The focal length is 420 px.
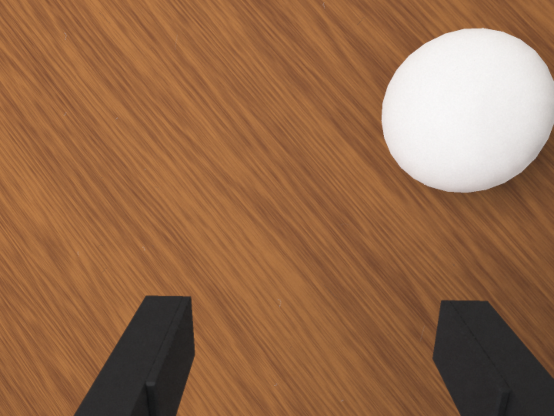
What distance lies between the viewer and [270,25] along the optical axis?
233 millimetres

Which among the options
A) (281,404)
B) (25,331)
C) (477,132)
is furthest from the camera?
(25,331)

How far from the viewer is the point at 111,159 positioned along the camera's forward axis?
0.266m

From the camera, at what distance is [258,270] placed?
0.245 meters

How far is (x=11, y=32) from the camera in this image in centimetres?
27.9

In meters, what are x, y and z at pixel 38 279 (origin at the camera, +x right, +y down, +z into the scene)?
(-0.162, 0.048, 0.287)

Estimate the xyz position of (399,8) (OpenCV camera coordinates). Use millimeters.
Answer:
(62, -101, 215)

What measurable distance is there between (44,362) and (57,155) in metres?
0.142

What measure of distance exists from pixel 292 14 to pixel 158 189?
12.7 centimetres

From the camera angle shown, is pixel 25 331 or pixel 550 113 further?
pixel 25 331

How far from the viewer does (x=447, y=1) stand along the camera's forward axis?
0.685 ft

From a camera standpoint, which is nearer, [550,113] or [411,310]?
[550,113]

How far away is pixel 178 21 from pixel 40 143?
0.123 meters

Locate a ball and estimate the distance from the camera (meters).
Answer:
(468, 110), 0.149 meters

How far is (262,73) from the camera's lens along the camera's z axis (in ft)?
0.774

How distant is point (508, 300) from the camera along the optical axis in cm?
21.1

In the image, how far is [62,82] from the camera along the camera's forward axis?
0.271 m

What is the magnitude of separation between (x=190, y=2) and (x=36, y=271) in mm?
202
